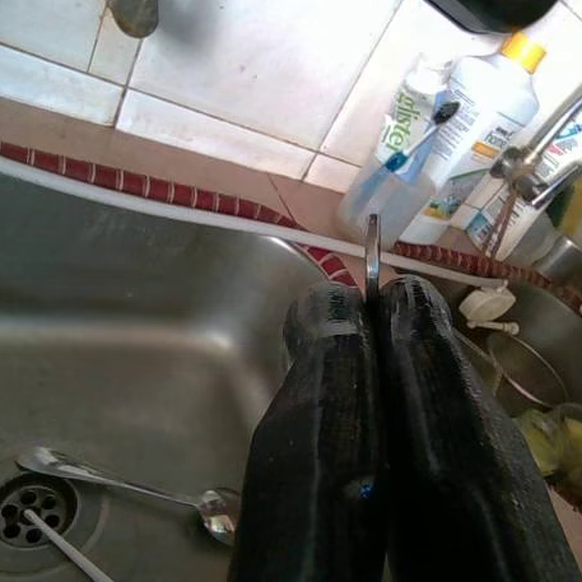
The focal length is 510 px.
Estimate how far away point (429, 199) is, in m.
0.485
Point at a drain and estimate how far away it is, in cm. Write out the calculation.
Location: (10, 518)
Opposite edges: (34, 473), (34, 548)
Size in the image = 548 - 473 = 75 px
Actual size: about 4.7 cm
Depth = focal length * actual size / size in the image = 510 * 4.7 / 75 = 32.0 cm
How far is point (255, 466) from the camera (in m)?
0.065
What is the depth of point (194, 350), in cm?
46.4
